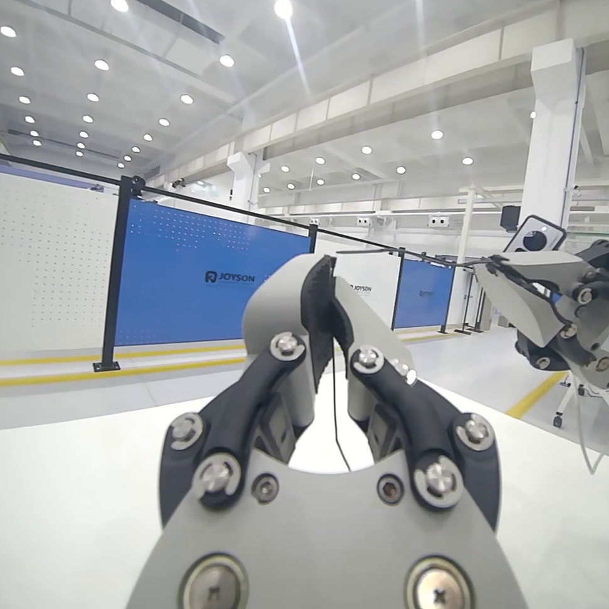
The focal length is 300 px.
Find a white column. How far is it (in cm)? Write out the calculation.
Location: (556, 65)
Endpoints: (532, 129), (579, 133)
Size in the image = sqrt((579 - 532)^2 + (133 - 129)^2) = 47 px
Real size: about 46.5 cm
Depth = focal length * real size / size in the image = 300 * 46.5 / 47 = 296.8 cm
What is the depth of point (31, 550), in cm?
22.1
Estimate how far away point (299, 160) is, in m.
6.711
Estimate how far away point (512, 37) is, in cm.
326.8
